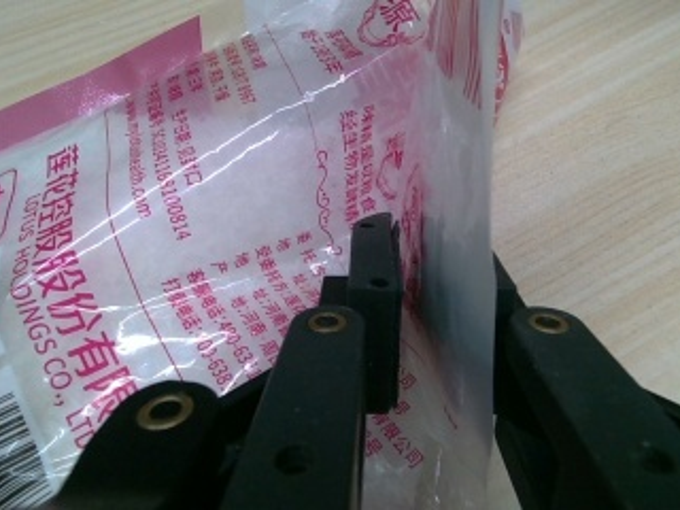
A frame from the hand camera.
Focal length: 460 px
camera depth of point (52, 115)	13 centimetres
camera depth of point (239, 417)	7 centimetres
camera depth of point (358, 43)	14 centimetres
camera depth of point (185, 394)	6 centimetres
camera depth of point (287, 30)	16 centimetres
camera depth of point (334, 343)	7 centimetres
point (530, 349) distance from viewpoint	6 centimetres
